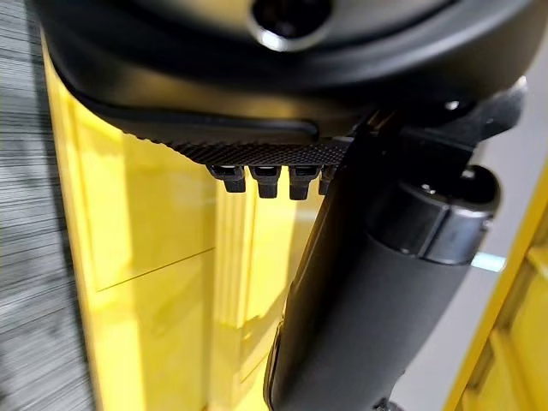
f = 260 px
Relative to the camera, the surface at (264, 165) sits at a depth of 4.0 inches.
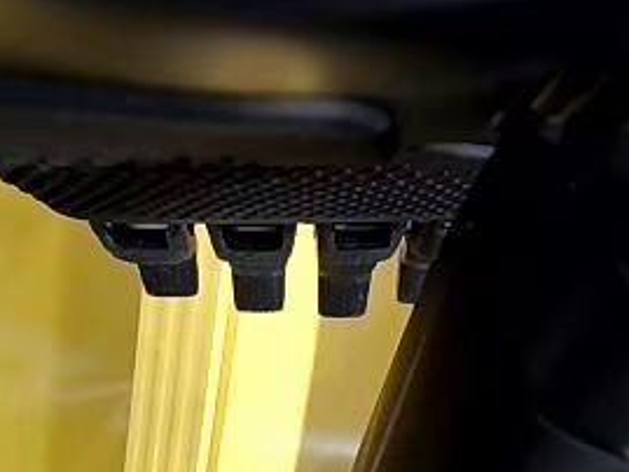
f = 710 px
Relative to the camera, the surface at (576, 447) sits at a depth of 2.9 inches.
